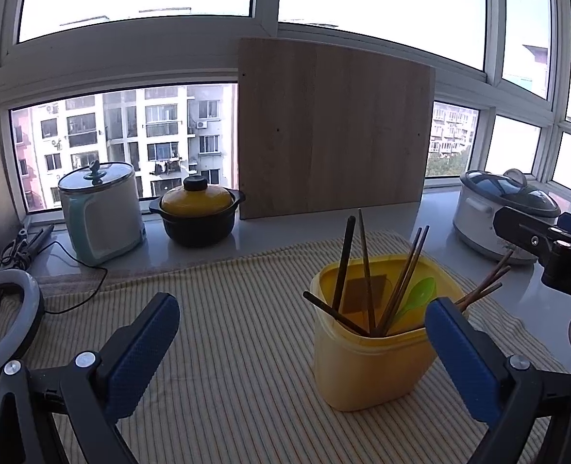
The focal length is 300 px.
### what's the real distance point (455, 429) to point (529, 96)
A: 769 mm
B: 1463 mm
B

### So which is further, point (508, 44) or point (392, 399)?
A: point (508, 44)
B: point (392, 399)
A

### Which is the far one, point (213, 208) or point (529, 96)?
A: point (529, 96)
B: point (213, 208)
A

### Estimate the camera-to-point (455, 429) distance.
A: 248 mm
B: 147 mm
A

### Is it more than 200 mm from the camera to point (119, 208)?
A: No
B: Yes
B

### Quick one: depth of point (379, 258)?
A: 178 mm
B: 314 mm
B

